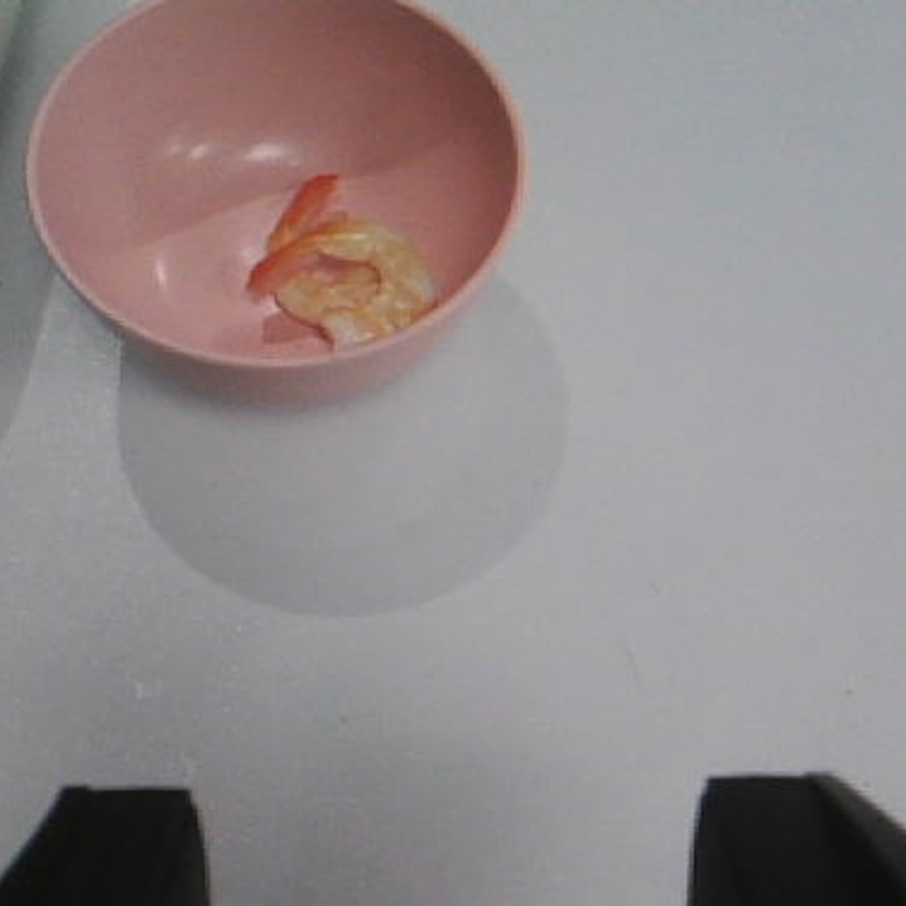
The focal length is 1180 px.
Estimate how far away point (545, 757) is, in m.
0.32
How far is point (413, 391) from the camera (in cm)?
36.3
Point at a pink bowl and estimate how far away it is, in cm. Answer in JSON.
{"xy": [179, 131], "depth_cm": 35.8}
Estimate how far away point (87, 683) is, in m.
0.32
